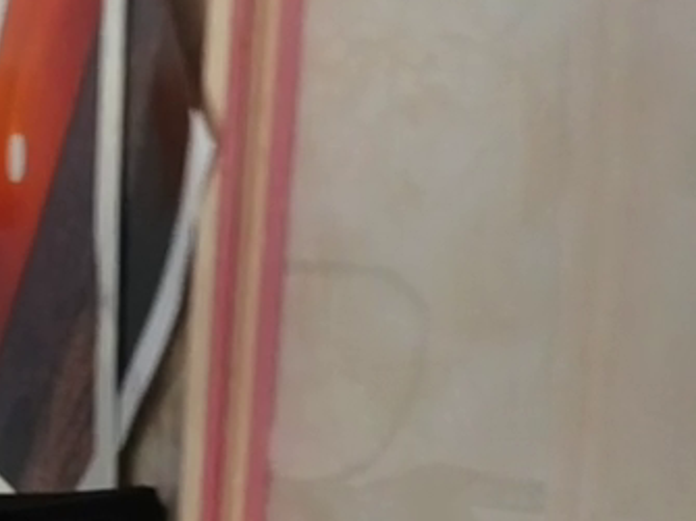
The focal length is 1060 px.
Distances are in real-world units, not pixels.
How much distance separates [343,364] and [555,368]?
0.262ft

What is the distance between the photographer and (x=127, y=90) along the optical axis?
1.281ft

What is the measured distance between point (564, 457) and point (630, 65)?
0.257ft

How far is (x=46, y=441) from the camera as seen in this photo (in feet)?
1.610

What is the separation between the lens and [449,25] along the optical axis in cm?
24.4

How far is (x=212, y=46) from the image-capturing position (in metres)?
0.305

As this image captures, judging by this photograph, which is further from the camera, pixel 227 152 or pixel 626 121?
pixel 227 152

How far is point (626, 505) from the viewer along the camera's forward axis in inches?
7.79

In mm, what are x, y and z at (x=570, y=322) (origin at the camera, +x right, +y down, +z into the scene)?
(45, 12, 212)

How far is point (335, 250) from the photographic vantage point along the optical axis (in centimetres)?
28.5

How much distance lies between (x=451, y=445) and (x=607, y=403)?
0.165 feet

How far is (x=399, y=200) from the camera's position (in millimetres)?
261

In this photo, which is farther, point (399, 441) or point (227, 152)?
point (227, 152)

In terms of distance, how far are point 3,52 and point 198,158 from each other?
0.979 feet

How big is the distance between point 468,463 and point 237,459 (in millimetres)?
100

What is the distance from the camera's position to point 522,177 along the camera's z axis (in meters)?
0.224

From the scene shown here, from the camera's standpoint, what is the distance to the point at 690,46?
0.186 m

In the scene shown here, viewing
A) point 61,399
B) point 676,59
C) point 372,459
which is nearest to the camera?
point 676,59

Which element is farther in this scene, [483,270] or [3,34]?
[3,34]

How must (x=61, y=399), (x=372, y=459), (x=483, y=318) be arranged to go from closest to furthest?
(x=483, y=318) → (x=372, y=459) → (x=61, y=399)

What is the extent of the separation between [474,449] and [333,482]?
62 mm

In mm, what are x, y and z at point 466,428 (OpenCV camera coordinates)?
(27, 38, 239)

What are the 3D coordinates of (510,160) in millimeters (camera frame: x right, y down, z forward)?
(35, -21, 227)
